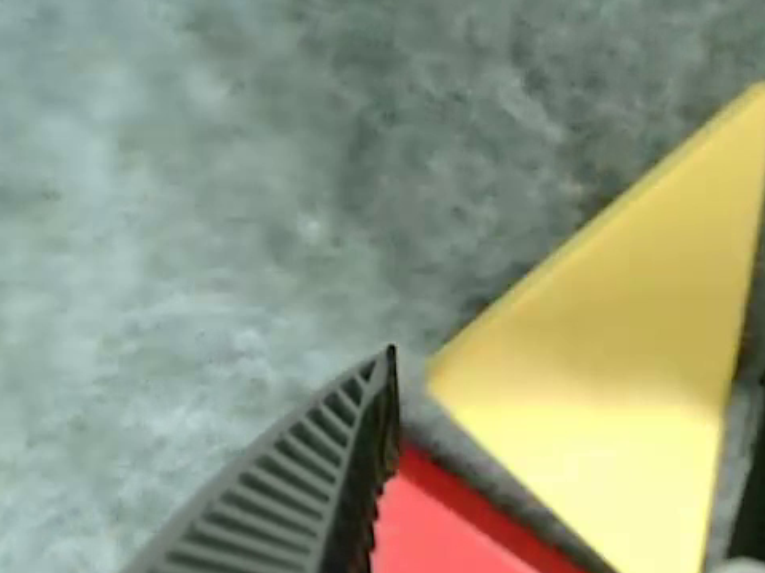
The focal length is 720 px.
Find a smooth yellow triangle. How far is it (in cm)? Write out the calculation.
Location: (591, 380)
Edge pixels: (485, 314), (735, 357)
Size in pixels = √((735 - 485)² + (357 - 314)²) = 254 px
Actual size ≈ 4.1 cm
Depth = focal length × actual size / size in pixels = 720 × 4.1 / 254 = 11.6 cm
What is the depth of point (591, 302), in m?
0.115
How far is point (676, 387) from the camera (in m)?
0.118
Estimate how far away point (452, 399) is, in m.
0.124
